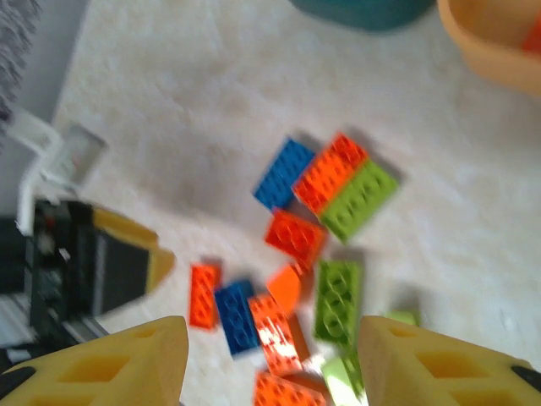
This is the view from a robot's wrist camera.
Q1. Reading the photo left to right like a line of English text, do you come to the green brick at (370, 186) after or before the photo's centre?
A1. after

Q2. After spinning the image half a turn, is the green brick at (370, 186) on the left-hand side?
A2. yes

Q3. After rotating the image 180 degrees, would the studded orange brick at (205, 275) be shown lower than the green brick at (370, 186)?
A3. no

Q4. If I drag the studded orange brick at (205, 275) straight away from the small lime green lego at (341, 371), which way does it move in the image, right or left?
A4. left

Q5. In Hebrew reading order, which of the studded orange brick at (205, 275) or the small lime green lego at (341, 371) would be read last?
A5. the studded orange brick

